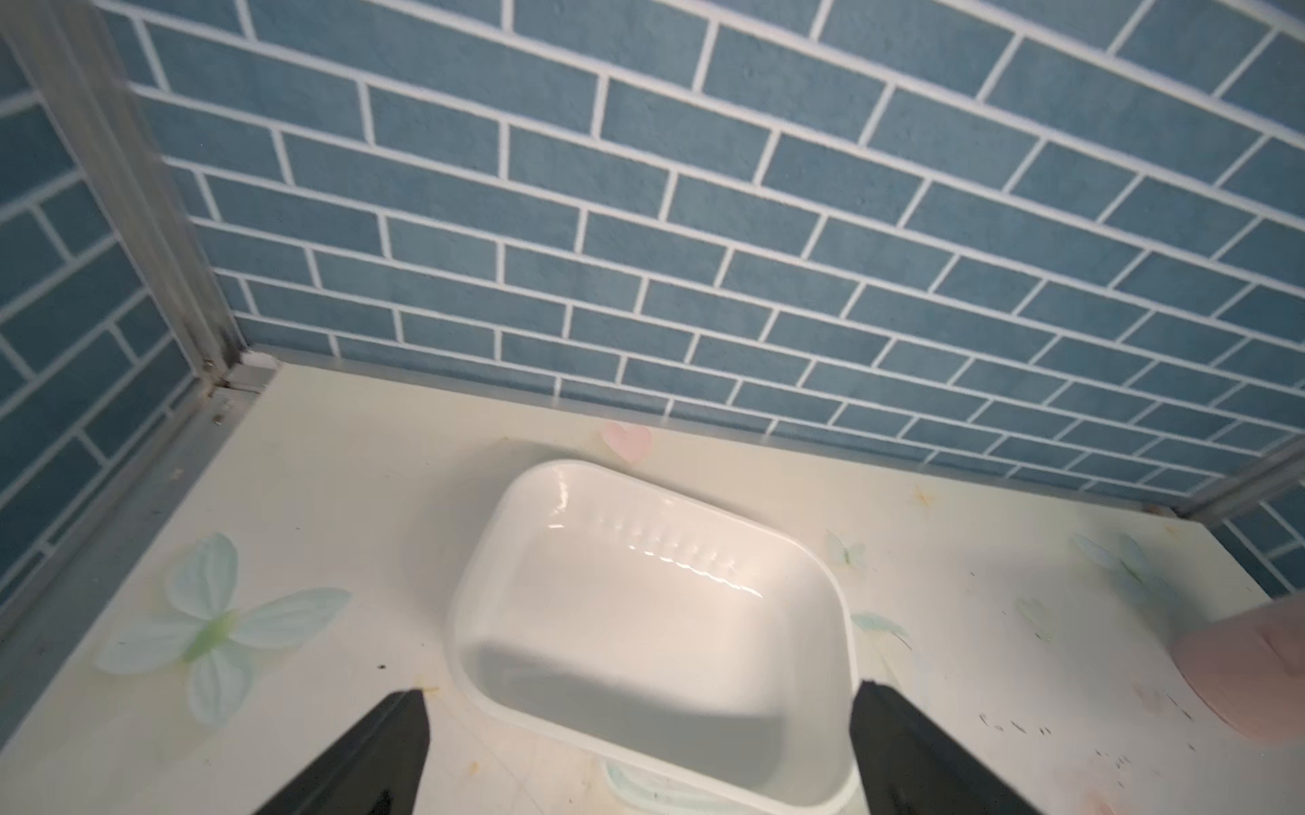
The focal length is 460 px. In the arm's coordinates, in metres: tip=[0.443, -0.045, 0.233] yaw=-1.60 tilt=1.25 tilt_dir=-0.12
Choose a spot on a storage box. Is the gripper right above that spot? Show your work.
Storage box: pixel (649, 636)
Spot straight below the gripper: below the picture
Gap right in the picture ≈ 0.068 m
Gap up in the picture ≈ 0.106 m
Picture right, in the arm's axes = (cos(yaw), sin(yaw)) = (cos(-1.60), sin(-1.60)) = (-0.029, -1.000)
Picture up, in the arm's axes = (-sin(yaw), cos(yaw)) = (1.000, -0.029)
Move = gap right × picture right + gap up × picture up = 0.068 × (-0.029, -1.000) + 0.106 × (1.000, -0.029) = (0.104, -0.071) m
New position = tip + move = (0.443, -0.045) + (0.104, -0.071) = (0.547, -0.116) m
Length of the move = √(0.104² + (-0.071)²) = 0.126 m
Lined up (within 0.02 m)? 0.126 ≥ 0.02, so no
